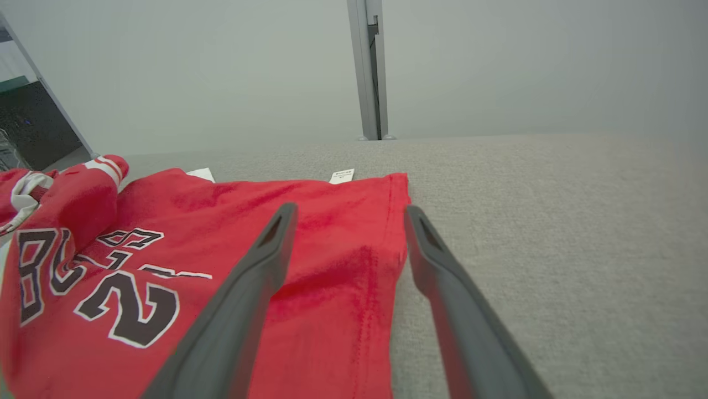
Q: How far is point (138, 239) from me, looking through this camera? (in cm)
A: 23.5 centimeters
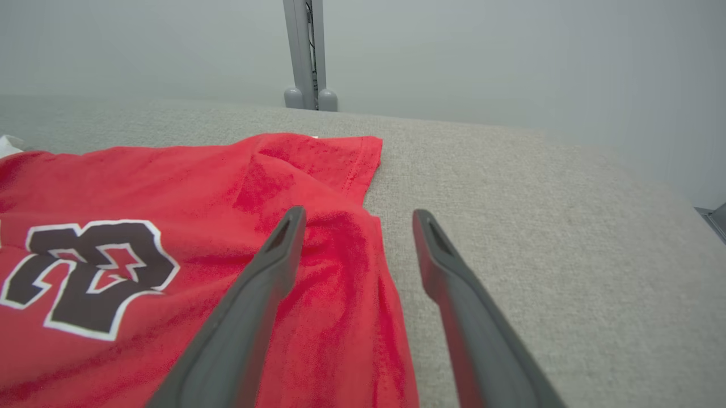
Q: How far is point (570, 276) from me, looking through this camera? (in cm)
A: 16.5 centimeters
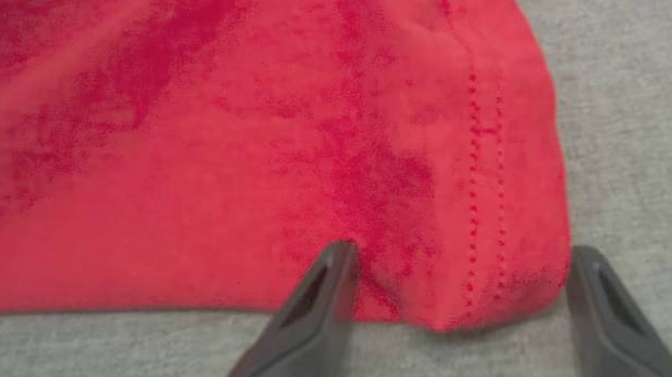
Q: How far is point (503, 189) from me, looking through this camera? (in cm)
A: 9.1 centimeters
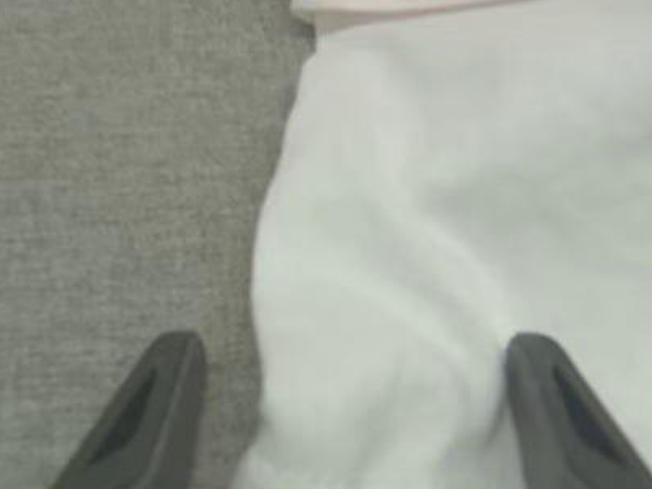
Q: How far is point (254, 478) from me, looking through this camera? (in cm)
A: 9.1 centimeters
